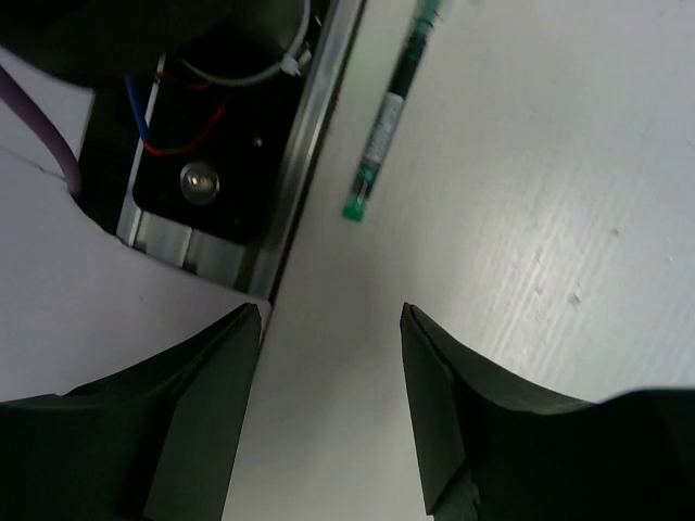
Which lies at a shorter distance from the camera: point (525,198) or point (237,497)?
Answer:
point (525,198)
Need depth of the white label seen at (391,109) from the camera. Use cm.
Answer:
19.2
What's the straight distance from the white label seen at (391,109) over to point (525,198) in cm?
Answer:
7.2
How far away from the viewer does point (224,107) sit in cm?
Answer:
20.0
